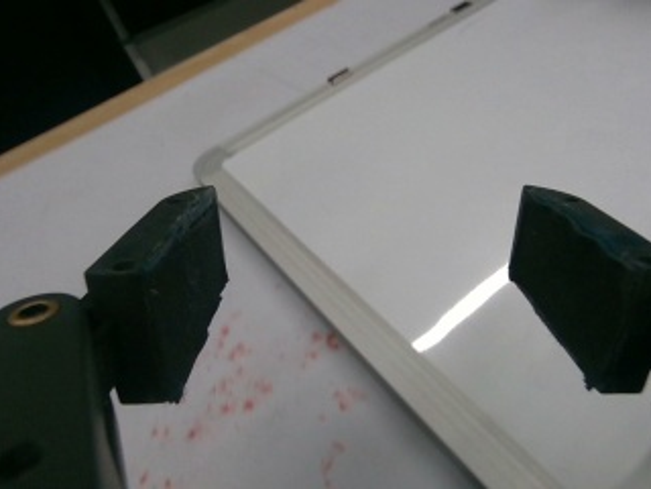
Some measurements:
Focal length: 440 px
Based on this photo, what's the distance between the point at (595, 327) and the point at (330, 443), in metres? Round it. Tell me briefly.
Estimated: 0.11m.
Tell me the distance from the viewpoint to the point at (582, 343). (in metres) Round it. Tell me briefly.
0.08m or so.
Give me the range from the camera to the point at (184, 292). (in metres) Round it. Answer in a sentence.
I'd say 0.09m.
Calculate the distance from the point at (582, 182) to the point at (322, 82). (in metres) Round it. Tell me briefly.
~0.21m
Is it the point at (322, 82) or the point at (595, 327) that's closer to the camera? Tell me briefly.
Closer: the point at (595, 327)
Depth reading at the point at (330, 443), in metres? Round it. Answer in a sentence.
The point at (330, 443) sits about 0.16m away.
Tell me if the point at (582, 182) is farther away than the point at (110, 143). (yes/no)
no
